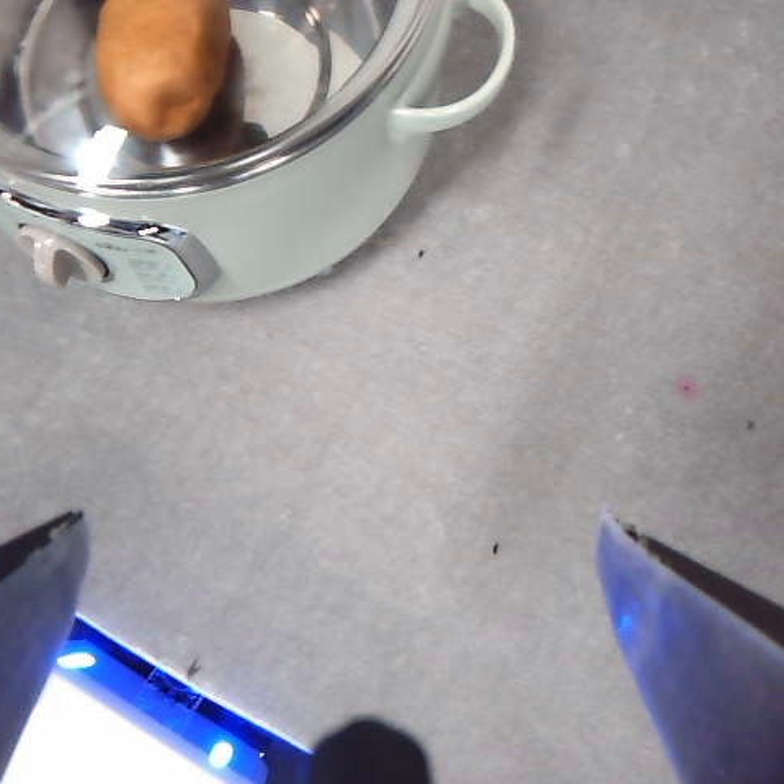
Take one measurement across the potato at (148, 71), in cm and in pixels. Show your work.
True size ≈ 5.7 cm
Edges: (97, 71), (226, 71)
Size in pixels = 226 − 97 = 129 px
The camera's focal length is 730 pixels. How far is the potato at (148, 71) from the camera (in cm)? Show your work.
Distance = focal length × true size / size in pixels = 730 × 5.7 / 129 = 32.3 cm
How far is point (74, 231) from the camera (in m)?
0.302
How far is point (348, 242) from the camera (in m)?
0.375
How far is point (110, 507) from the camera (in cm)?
39.1
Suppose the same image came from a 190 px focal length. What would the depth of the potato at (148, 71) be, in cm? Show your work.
Distance = focal length × true size / size in pixels = 190 × 5.7 / 129 = 8.4 cm
